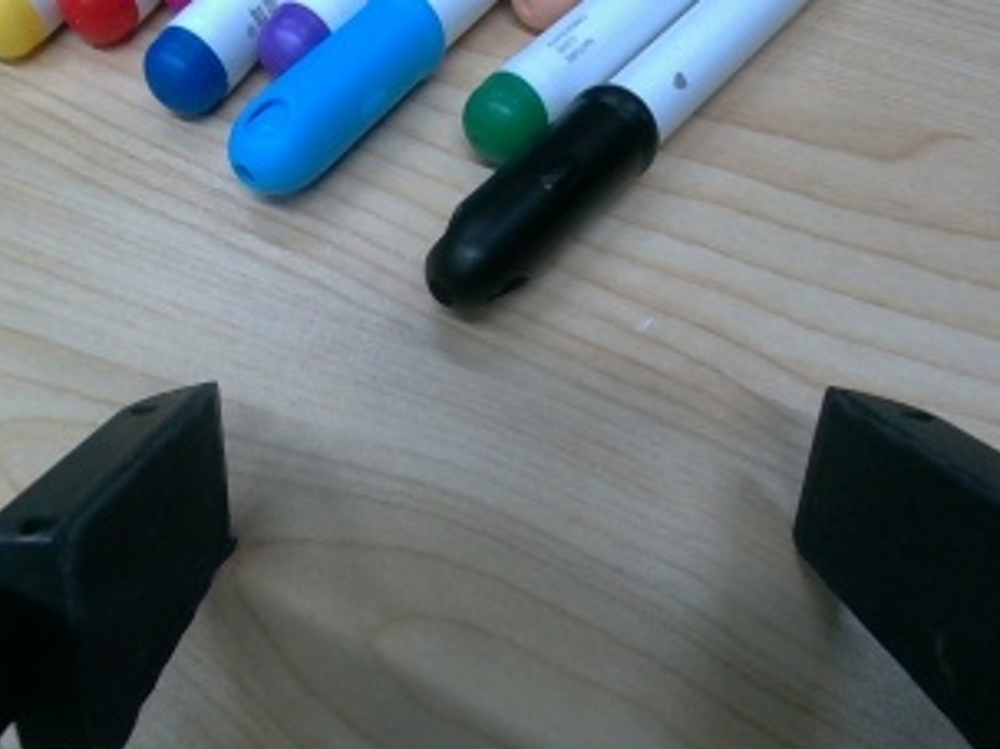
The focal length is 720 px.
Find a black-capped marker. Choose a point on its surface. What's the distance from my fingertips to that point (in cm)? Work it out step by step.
Where the fingertips would meet: pixel (497, 437), depth ≈ 11.2 cm
Black-capped marker: pixel (506, 226), depth ≈ 10.8 cm
Ahead = object depth − fingertip depth = 10.8 − 11.2 = -0.4 cm
Right of the fingertips ≈ 0.1 cm
Down from the fingertips ≈ -3.2 cm
Total distance = √(ahead² + right² + down²) = √((-0.4)² + 0.1² + (-3.2)²) = 3.2 cm
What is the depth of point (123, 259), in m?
0.124
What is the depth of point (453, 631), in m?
0.095
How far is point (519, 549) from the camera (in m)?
0.100
